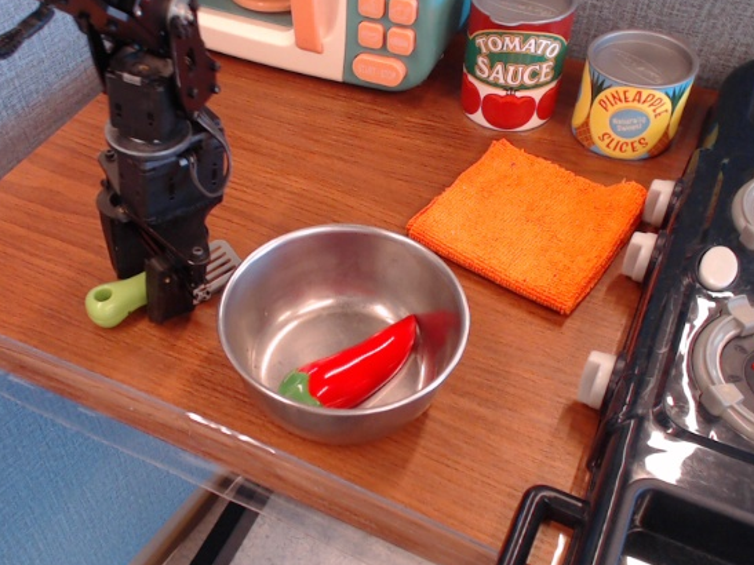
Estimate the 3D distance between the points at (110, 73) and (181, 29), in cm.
4.3
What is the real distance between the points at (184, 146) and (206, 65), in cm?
3.9
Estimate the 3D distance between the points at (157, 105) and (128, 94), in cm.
1.4
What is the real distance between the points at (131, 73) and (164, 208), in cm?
7.4
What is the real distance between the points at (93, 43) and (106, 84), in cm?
2.0
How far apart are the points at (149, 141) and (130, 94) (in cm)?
2.4
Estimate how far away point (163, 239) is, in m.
0.408
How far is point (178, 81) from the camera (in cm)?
36.2
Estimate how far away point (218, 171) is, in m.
0.422
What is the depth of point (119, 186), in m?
0.433
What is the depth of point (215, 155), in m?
0.414
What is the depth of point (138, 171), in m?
0.394
